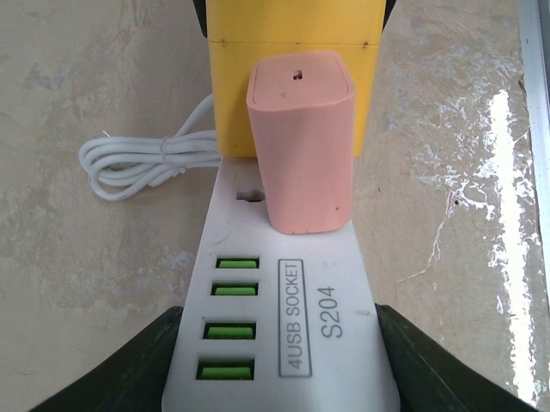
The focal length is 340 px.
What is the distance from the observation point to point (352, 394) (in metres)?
0.071

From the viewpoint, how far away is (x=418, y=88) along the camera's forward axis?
262mm

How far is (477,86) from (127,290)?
33.4cm

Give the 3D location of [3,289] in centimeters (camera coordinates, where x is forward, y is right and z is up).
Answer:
(33.5, -27.5, -8.3)

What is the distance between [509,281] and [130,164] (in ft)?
1.040

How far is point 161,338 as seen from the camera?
74 mm

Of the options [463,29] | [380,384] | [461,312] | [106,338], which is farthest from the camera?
[106,338]

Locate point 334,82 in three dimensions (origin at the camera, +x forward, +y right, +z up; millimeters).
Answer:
(85, 15, 32)

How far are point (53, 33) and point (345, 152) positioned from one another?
0.434 m

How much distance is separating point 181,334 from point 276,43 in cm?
9.3

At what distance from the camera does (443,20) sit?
0.266 meters

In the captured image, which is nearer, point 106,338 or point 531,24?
point 531,24

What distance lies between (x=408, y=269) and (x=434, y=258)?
0.020 meters

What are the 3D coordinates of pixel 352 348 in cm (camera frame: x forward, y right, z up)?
(7.7, 1.8, -3.3)

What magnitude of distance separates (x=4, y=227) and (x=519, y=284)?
1.531 feet

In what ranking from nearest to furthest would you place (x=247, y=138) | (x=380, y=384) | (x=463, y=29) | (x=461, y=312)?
(x=380, y=384) < (x=247, y=138) < (x=461, y=312) < (x=463, y=29)

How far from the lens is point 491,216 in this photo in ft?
0.772

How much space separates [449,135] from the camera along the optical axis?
25.1 cm

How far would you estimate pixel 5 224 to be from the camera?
13.71 inches

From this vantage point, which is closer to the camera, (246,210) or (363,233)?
(246,210)

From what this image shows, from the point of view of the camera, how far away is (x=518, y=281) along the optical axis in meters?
0.225

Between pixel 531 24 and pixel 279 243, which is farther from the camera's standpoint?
pixel 531 24

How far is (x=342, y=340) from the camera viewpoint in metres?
0.078
